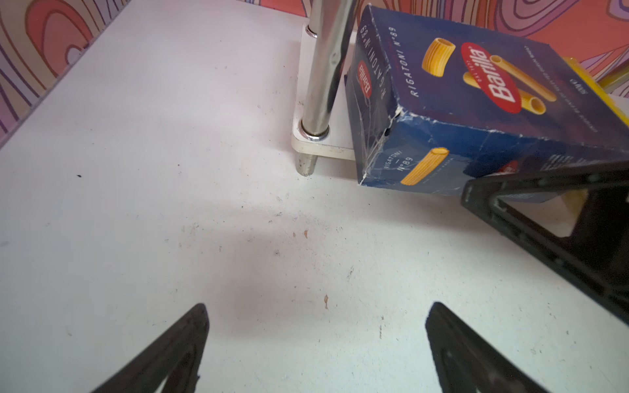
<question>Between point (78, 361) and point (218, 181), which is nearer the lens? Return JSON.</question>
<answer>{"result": "point (78, 361)"}</answer>
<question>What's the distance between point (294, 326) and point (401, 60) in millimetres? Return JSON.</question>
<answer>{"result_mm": 221}</answer>
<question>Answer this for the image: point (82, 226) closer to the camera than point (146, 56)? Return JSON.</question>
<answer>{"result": true}</answer>
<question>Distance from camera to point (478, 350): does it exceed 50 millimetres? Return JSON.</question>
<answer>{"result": true}</answer>
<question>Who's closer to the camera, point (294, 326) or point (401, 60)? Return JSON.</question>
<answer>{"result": "point (401, 60)"}</answer>
